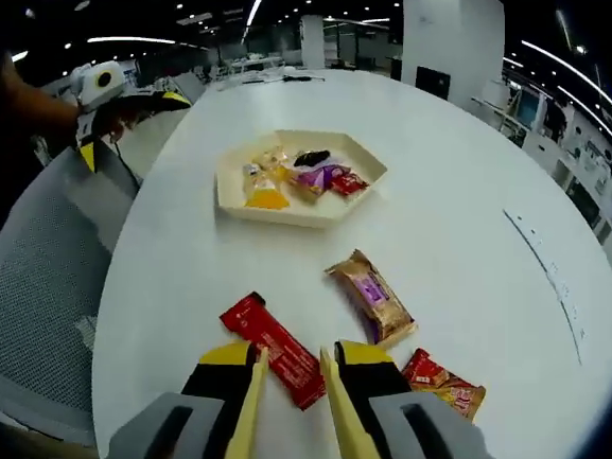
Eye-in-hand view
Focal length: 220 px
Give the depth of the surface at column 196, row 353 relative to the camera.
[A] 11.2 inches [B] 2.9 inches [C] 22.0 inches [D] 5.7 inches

[D] 5.7 inches

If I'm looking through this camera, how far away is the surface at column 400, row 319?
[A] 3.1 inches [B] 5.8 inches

[B] 5.8 inches

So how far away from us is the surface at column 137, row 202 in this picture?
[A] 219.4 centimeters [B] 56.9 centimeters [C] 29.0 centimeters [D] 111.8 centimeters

[C] 29.0 centimeters

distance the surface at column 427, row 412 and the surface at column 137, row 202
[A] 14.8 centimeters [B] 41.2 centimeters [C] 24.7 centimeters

[B] 41.2 centimeters

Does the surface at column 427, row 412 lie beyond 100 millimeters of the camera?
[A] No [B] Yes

[A] No

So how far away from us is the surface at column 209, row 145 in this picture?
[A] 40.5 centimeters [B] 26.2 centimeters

[A] 40.5 centimeters

